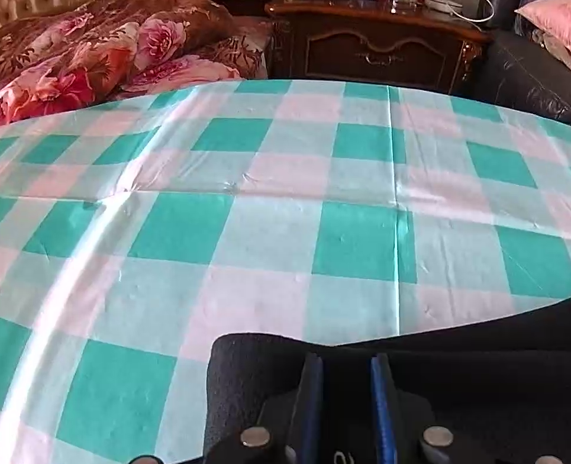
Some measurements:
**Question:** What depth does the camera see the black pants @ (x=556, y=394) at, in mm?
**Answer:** Depth: 94 mm.

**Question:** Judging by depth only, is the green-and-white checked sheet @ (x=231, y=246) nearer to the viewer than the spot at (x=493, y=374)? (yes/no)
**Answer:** no

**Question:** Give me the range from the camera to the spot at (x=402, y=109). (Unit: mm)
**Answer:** Depth: 324 mm.

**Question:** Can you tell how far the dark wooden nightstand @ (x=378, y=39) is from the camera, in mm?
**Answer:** About 810 mm.

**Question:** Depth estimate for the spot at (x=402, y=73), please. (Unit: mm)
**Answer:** Around 863 mm.

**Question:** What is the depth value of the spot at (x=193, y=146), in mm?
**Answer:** 287 mm or so.

